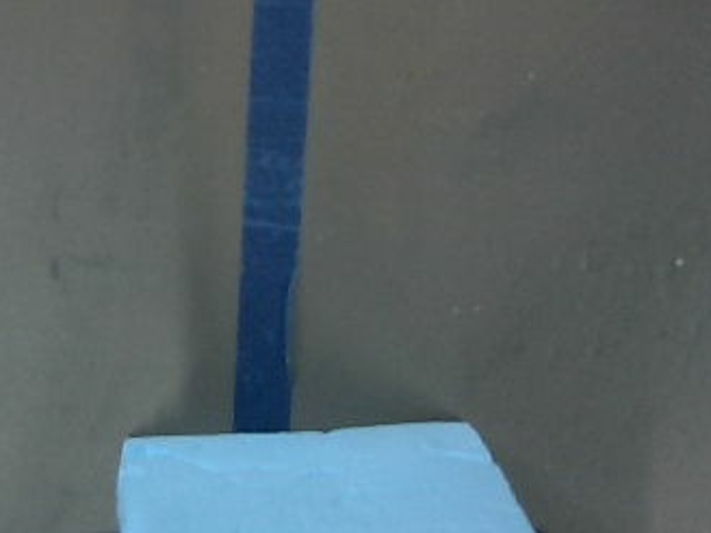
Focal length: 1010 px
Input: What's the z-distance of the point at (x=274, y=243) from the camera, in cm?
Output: 17.1 centimeters
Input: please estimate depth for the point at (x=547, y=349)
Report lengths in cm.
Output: 18.2 centimeters
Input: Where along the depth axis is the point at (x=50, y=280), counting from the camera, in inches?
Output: 6.6 inches
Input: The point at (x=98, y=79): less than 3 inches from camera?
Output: No
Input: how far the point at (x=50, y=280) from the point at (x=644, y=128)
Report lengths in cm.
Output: 10.4 centimeters
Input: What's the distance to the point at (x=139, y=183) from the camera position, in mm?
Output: 166 millimeters
